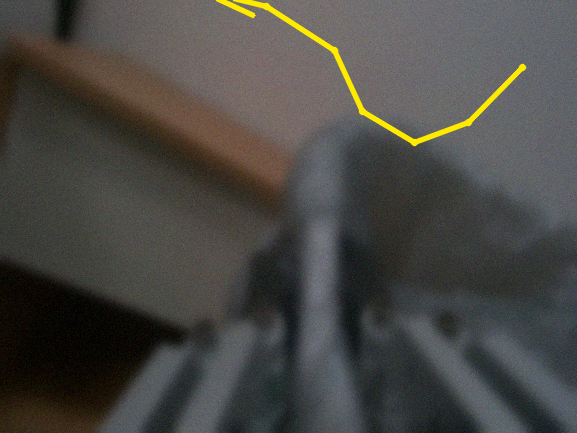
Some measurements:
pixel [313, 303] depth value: 0.112 m.
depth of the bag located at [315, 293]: 0.114 m.
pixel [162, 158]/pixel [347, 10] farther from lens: Pixel [347, 10].
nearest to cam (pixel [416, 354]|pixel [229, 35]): Pixel [416, 354].
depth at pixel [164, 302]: 0.344 m.
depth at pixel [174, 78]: 0.586 m.
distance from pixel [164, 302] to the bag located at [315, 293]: 0.279 m.
